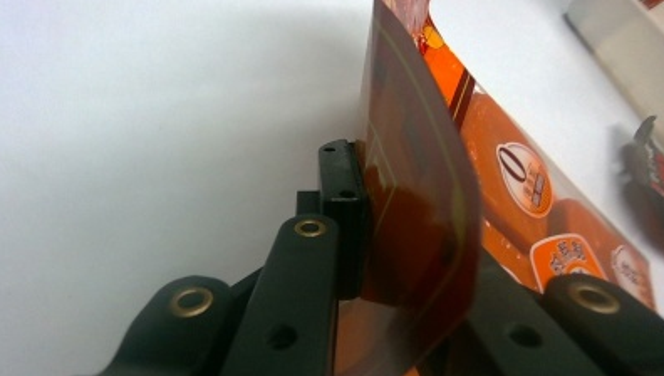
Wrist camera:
Query: Not the pixel distance, the real one: how far is pixel (575,158) from pixel (200,214)?
Result: About 10.2 inches.
Query: What is the depth value of pixel (166,252)?
Result: About 4.7 inches.
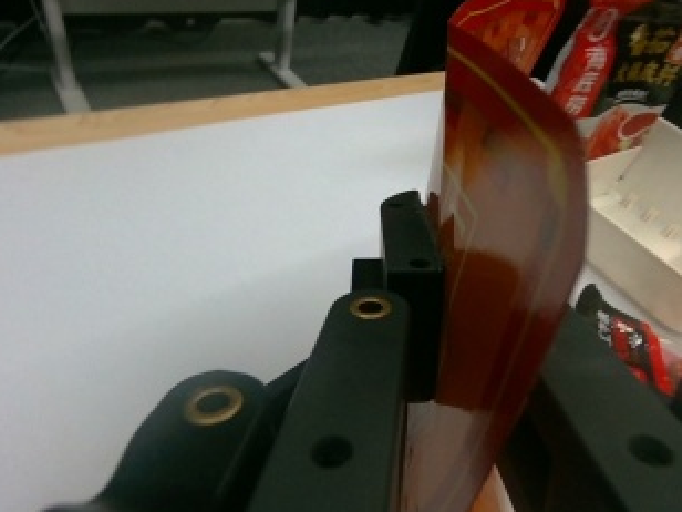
Query: Not the pixel distance, the real one: how far is pixel (364,47) from pixel (594,98)?
Result: About 86.2 inches.
Query: What is the depth value of pixel (125,189)?
Result: About 14.5 inches.
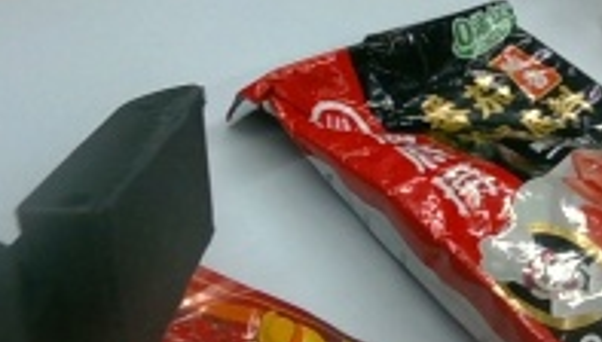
Query: Not the pixel distance, the real one: how far is pixel (572,80) from pixel (132,141)?
Result: About 10.0 inches.
Query: What is the depth value of pixel (132,141)?
Result: About 3.3 inches.
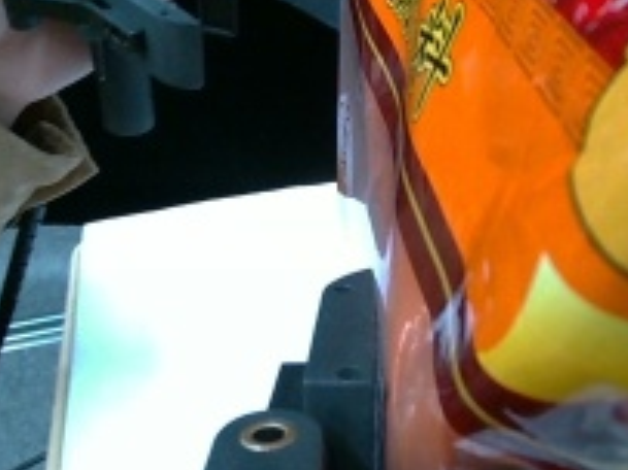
Query: Not the pixel distance, the real one: how far is pixel (416,245) from pixel (174,245)?
Result: About 19.0 inches.
Query: What is the depth value of pixel (208,270)?
Result: About 20.3 inches.
